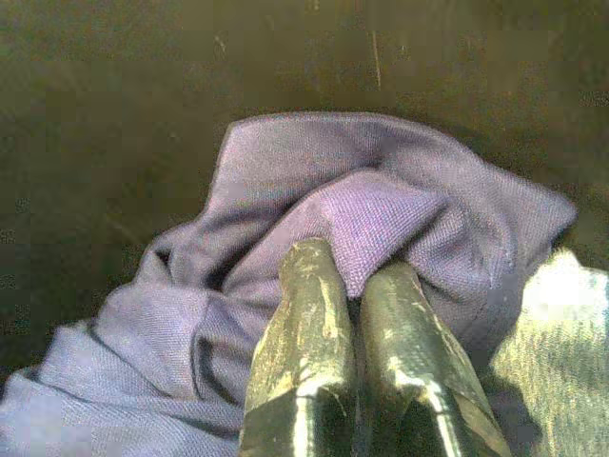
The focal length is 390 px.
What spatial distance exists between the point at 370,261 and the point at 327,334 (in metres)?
0.020

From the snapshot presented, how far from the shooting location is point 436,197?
9.4 centimetres

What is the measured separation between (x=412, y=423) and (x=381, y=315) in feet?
0.058

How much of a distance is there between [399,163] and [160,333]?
8.8 centimetres

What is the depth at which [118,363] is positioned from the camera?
0.114 m

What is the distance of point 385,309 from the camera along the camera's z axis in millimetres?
68

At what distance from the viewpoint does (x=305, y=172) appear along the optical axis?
120 mm

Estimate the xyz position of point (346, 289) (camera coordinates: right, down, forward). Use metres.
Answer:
(0.007, 0.012, 0.075)

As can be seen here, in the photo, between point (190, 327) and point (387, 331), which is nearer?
point (387, 331)

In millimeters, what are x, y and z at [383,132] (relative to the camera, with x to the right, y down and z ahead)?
(23, -30, 121)

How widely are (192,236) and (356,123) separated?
0.066 meters

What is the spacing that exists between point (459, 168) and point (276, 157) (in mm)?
56

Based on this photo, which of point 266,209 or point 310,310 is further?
point 266,209

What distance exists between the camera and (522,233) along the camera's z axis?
0.116 meters

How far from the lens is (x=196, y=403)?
0.335 ft

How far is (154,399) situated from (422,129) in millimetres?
112

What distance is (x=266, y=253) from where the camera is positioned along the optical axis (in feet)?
0.375

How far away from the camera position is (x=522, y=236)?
115 millimetres

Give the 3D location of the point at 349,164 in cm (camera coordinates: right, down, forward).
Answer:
(1.3, -2.0, 12.1)

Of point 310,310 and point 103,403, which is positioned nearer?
point 310,310

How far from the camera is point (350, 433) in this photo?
56 millimetres
